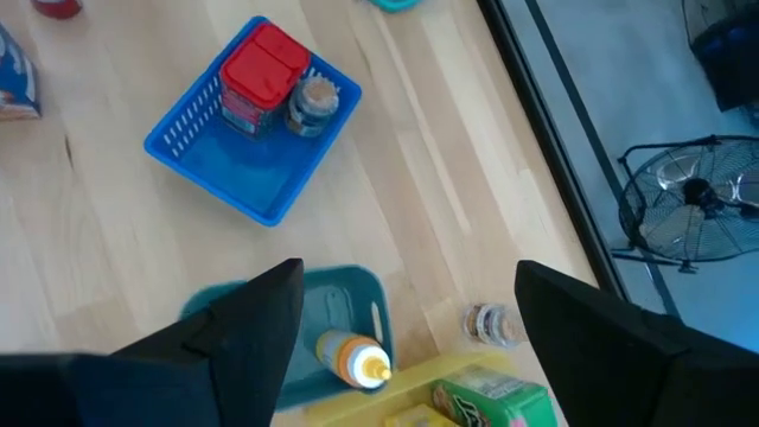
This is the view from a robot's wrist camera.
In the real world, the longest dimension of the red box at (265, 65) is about 8.9 cm.
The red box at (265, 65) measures 4.9 cm across.
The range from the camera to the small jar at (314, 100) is 32.8 cm.
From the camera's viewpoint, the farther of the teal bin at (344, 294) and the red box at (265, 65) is the teal bin.
